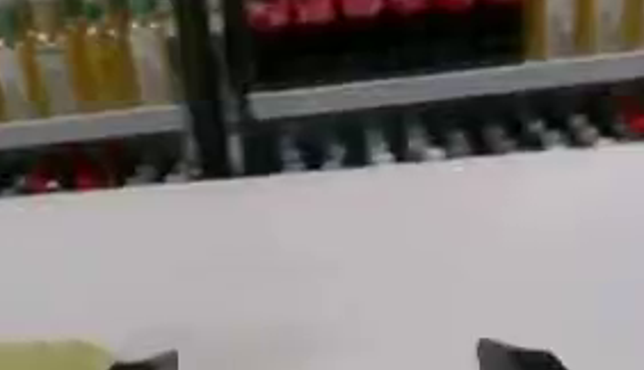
Operator: Of the surface at x=263, y=62 and the surface at x=275, y=350, which one is farther from the camera? Tell me briefly.
Robot: The surface at x=263, y=62 is farther.
Operator: what depth is the surface at x=295, y=67 at
Tell me briefly.
Robot: Somewhere near 1183 mm.
Operator: From the camera, how far is the surface at x=42, y=167? Tell me briefly.
Robot: It's roughly 1307 mm from the lens.
Operator: please estimate depth for the surface at x=535, y=39
Tell me briefly.
Robot: Roughly 1167 mm.
Operator: How far off is the surface at x=469, y=309 from the surface at x=263, y=62? Tell me briefly.
Robot: It comes to 789 mm.
Operator: What's the z-distance of the surface at x=469, y=309 from the camera? Tell me briefly.
Robot: Close to 446 mm.
Operator: In this picture, how far from the camera is the surface at x=3, y=295? Tell me briefly.
Robot: That's 516 mm.
Operator: how far the surface at x=535, y=39 from the surface at x=275, y=350
Tell me briefly.
Robot: It comes to 878 mm.
